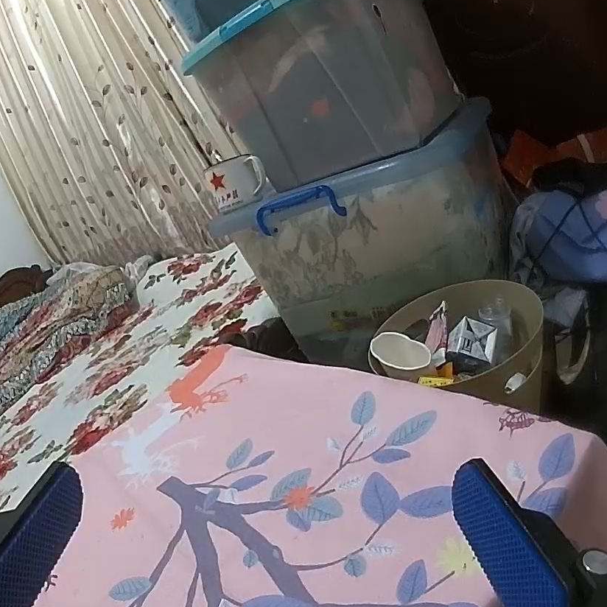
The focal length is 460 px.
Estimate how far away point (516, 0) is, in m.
0.897
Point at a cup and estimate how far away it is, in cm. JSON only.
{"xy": [236, 182], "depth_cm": 75.8}
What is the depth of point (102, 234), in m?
2.095
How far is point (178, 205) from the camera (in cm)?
176.8
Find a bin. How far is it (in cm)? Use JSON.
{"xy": [330, 79], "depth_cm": 60.4}
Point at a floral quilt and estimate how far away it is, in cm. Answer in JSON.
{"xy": [268, 580], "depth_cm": 29.3}
